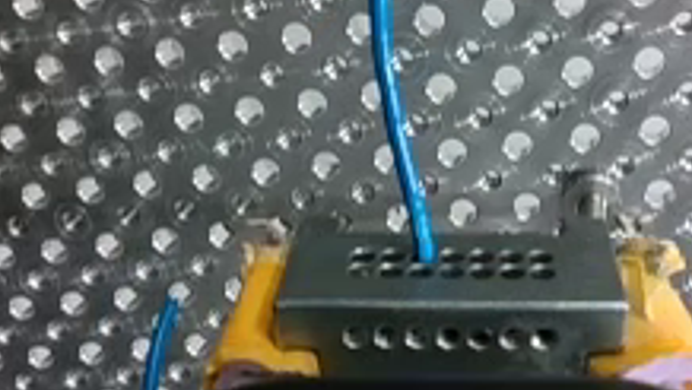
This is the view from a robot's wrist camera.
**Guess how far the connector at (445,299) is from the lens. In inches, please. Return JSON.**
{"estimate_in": 4.5}

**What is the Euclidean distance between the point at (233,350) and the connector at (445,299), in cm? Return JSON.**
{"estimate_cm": 2.6}

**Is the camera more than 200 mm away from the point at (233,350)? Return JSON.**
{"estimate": false}

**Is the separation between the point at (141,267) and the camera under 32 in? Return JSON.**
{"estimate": true}

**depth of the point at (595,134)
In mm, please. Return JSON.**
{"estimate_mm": 291}

